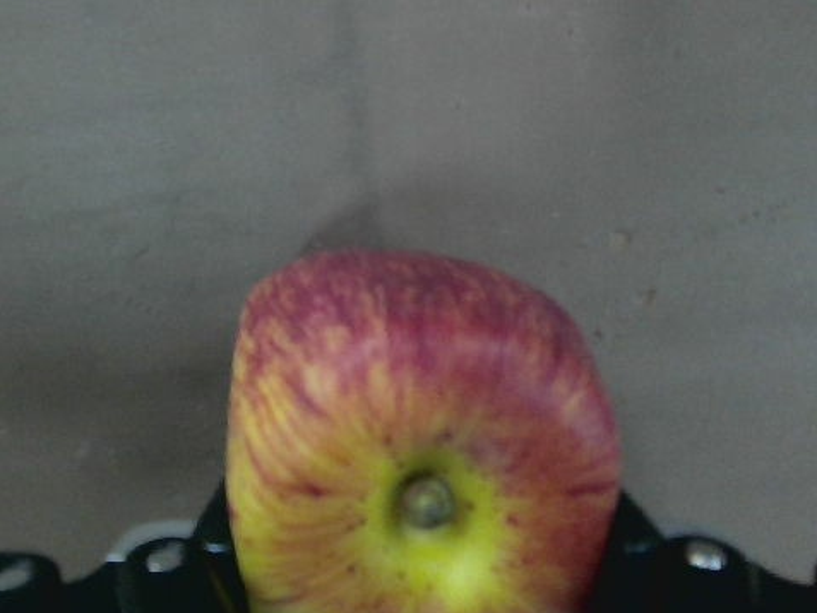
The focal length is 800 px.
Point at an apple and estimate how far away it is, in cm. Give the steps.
Position in the image: (423, 458)
Edges: (228, 440), (617, 440)
Size in the image = 617 - 228 = 389 px
Real size ≈ 5.7 cm
Depth = focal length × real size / size in the image = 800 × 5.7 / 389 = 11.7 cm
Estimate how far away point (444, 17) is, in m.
0.16
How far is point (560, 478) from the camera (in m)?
0.11
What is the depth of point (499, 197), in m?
0.17
